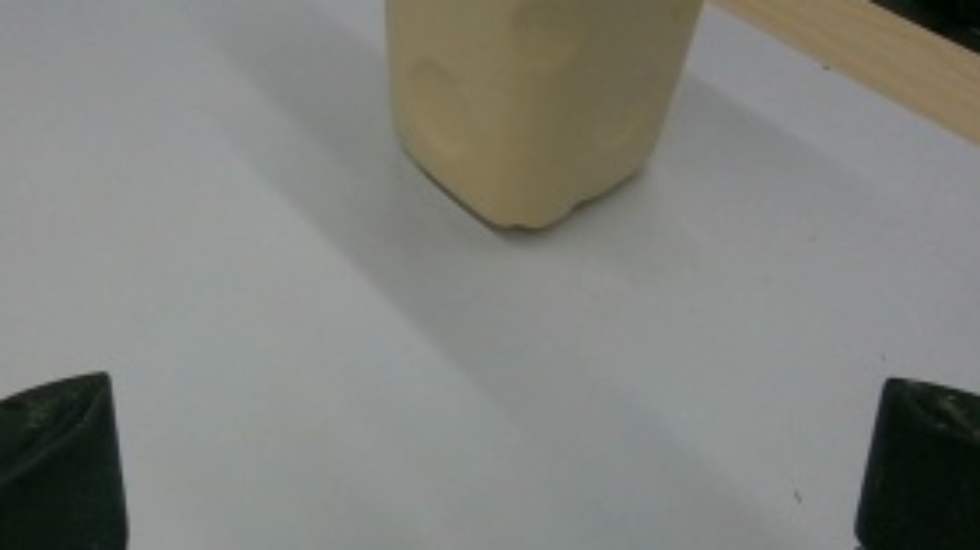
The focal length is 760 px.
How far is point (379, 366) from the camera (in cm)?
24.5
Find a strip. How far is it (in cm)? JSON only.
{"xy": [946, 99], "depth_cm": 35.2}
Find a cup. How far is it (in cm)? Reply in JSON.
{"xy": [540, 68], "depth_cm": 21.2}
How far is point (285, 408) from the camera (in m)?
0.237
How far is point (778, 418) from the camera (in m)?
0.234
